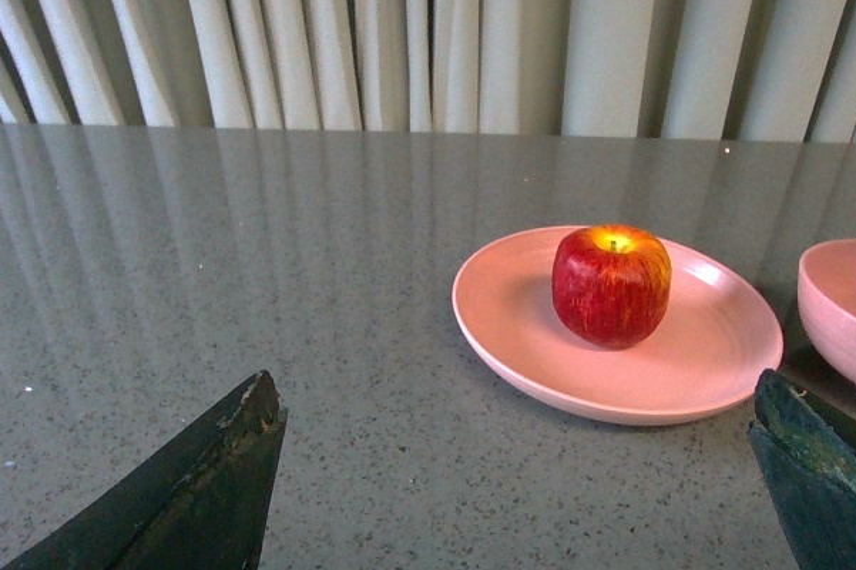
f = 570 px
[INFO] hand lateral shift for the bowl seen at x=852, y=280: right 25.0 centimeters
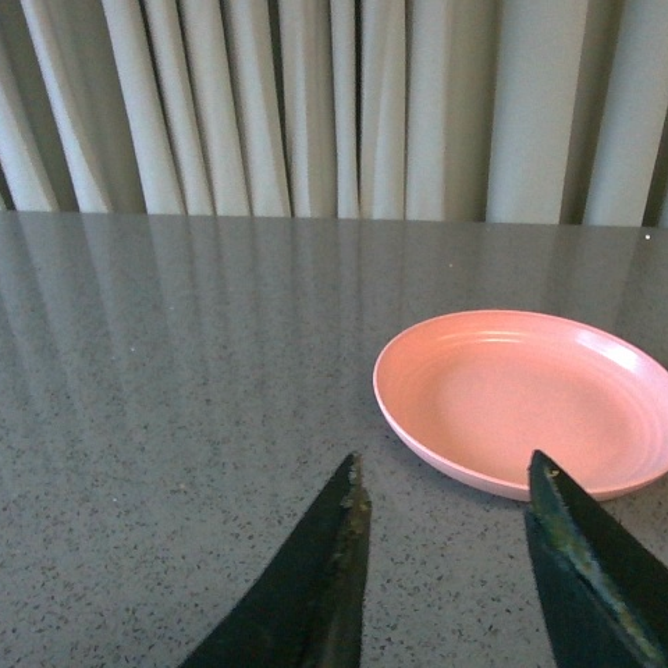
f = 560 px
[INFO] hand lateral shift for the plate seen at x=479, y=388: right 5.7 centimeters
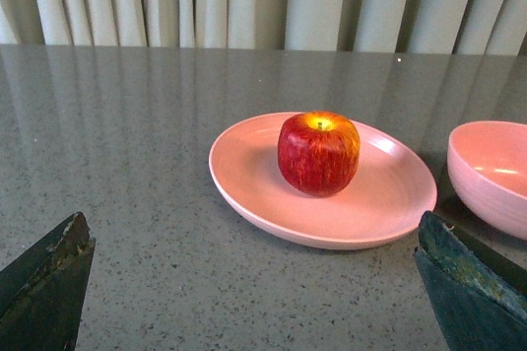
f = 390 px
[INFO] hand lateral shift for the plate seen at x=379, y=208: right 13.5 centimeters
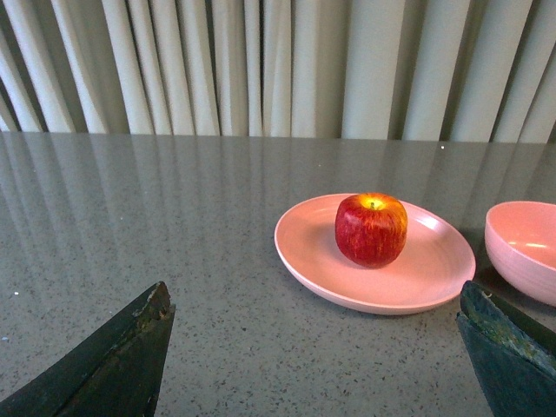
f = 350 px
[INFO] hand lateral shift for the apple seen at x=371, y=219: right 7.5 centimeters
